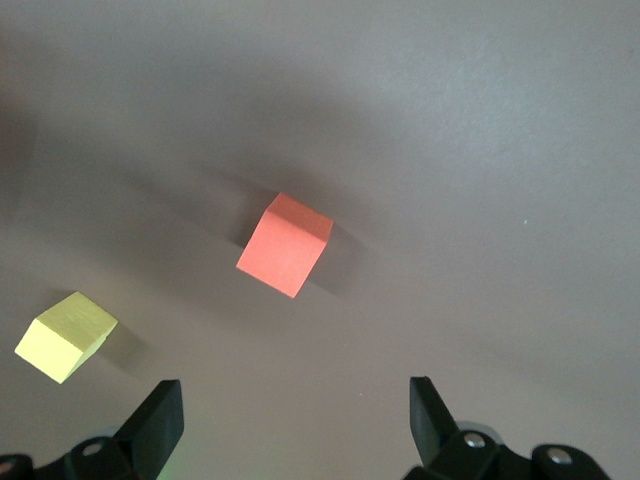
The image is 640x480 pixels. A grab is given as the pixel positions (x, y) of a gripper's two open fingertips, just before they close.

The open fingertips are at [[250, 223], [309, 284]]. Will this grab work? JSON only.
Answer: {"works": true}

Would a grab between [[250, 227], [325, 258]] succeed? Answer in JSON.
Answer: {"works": true}

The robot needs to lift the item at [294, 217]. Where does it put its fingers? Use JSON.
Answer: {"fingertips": [[249, 221], [325, 264]]}

